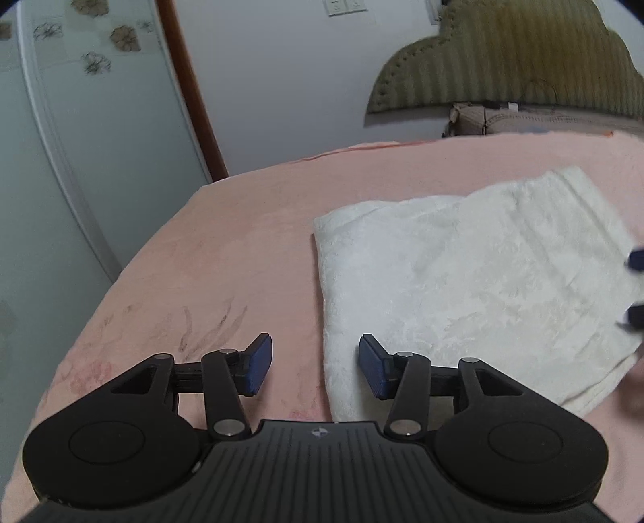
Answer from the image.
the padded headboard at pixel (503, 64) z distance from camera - 930mm.
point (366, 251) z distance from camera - 218mm.
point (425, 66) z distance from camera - 1017mm.
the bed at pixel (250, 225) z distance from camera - 362mm.
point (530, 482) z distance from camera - 36mm.
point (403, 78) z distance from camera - 1064mm.
